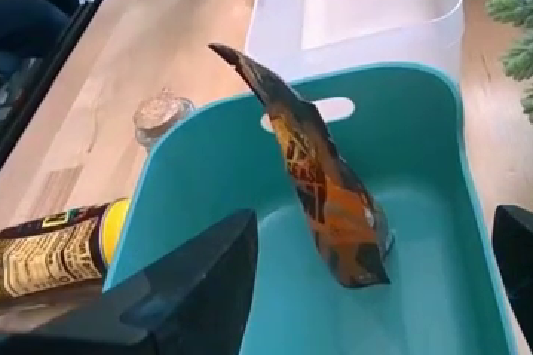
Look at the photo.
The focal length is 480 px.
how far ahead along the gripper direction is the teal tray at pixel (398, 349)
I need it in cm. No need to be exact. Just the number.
7
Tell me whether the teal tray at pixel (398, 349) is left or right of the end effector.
right
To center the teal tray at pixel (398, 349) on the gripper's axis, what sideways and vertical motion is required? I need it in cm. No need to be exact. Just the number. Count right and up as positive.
(2, -10)
